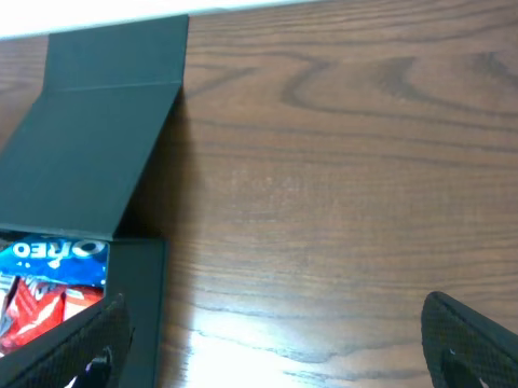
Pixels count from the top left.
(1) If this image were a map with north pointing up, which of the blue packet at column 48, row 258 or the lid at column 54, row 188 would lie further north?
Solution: The lid.
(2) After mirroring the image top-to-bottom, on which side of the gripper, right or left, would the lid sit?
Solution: Left.
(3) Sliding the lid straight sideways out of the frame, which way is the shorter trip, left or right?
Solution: Left.
